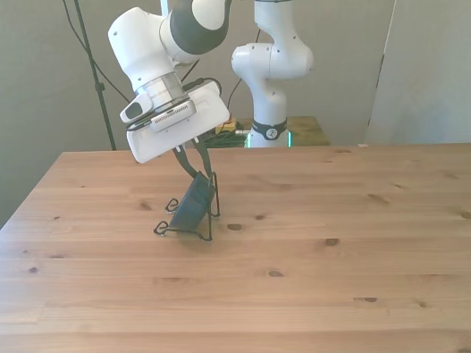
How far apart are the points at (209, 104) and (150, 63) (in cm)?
12.9
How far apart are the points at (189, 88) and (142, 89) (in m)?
0.090
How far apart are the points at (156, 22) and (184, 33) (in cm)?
10.6
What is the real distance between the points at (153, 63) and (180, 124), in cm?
12.0
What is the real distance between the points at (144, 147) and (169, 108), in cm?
8.7
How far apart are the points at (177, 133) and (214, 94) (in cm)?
10.1
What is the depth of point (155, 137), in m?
0.658
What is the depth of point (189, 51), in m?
0.611
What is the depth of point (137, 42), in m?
0.604
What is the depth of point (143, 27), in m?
0.611
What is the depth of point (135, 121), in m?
0.642
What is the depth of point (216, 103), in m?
0.661
